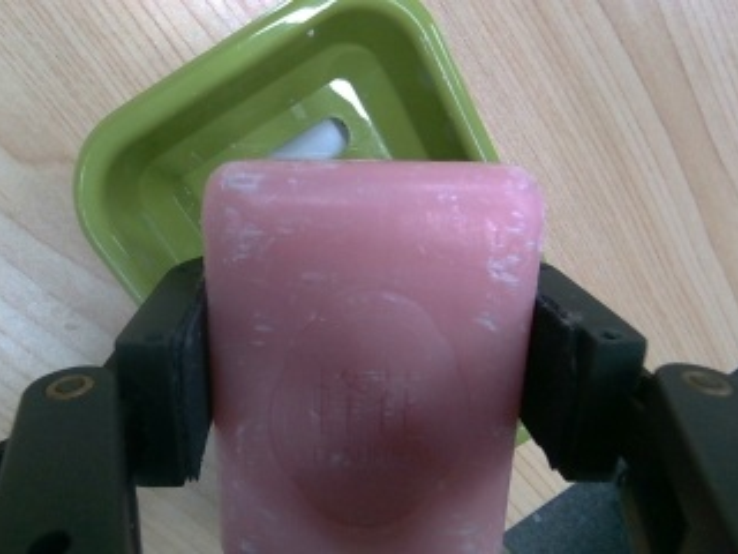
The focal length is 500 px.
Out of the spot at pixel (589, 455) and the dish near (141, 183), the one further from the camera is the dish near (141, 183).
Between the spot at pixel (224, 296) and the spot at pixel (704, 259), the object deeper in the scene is the spot at pixel (704, 259).
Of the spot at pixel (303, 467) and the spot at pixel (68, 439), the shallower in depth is the spot at pixel (68, 439).
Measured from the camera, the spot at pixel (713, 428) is 63 mm away.
